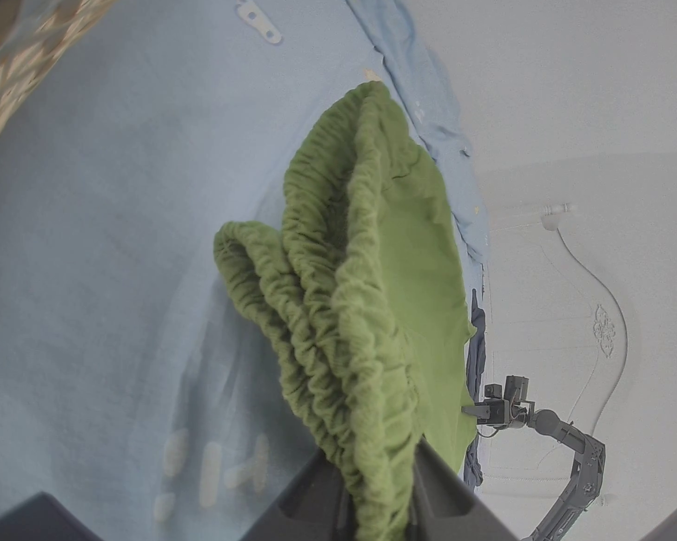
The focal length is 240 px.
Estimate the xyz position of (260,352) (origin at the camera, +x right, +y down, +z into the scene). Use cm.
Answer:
(-3.4, 3.4, 9.9)

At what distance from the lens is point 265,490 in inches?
3.12

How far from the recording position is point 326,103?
0.177m

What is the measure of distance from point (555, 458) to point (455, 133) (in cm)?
115.8

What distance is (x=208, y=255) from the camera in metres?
0.090

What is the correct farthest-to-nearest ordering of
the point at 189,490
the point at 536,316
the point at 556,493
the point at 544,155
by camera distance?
1. the point at 544,155
2. the point at 536,316
3. the point at 556,493
4. the point at 189,490

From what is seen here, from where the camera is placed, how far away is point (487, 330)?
935 millimetres

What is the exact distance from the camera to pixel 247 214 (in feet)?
0.354

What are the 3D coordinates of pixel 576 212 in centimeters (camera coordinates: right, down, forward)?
(126.5, -37.0, 92.1)

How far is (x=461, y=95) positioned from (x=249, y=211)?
1.596 metres

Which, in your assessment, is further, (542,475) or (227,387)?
(542,475)

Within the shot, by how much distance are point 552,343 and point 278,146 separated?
3.773 feet

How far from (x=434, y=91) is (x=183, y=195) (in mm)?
525

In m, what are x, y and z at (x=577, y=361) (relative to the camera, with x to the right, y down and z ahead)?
(0.948, 0.340, 0.628)

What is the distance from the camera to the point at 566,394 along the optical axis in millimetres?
598

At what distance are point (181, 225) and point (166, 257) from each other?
13 millimetres

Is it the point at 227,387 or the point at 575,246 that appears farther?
the point at 575,246

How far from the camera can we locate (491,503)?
1.796 ft

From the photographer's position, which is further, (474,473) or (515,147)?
(515,147)

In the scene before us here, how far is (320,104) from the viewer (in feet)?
0.557

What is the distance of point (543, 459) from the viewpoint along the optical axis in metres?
0.528

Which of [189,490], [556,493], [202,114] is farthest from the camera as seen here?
[556,493]

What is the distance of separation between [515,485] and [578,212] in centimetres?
138.4
